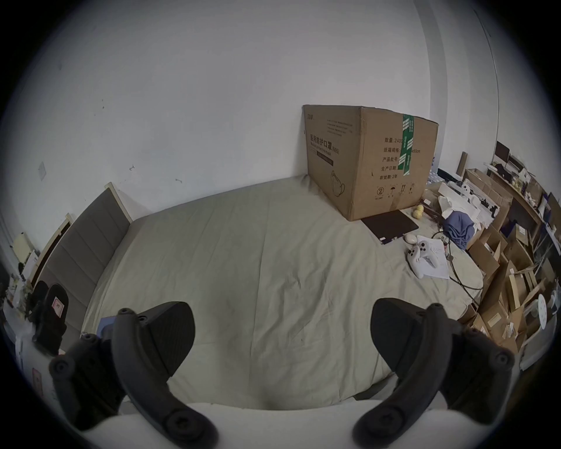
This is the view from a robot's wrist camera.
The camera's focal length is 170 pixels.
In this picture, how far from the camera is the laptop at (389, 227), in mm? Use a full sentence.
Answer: The camera sees the laptop at (389, 227) at a depth of 667 mm.
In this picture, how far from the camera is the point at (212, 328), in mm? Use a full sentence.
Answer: The camera sees the point at (212, 328) at a depth of 418 mm.
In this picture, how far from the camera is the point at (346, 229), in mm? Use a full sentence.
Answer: The camera sees the point at (346, 229) at a depth of 689 mm.
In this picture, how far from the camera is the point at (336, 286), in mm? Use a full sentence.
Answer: The camera sees the point at (336, 286) at a depth of 490 mm.
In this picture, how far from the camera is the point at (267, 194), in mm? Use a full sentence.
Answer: The camera sees the point at (267, 194) at a depth of 1007 mm.
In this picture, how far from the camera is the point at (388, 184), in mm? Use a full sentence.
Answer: The camera sees the point at (388, 184) at a depth of 638 mm.
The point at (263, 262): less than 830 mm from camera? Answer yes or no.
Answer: Yes
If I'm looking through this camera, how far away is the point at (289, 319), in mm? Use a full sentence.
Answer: The point at (289, 319) sits 430 mm from the camera.
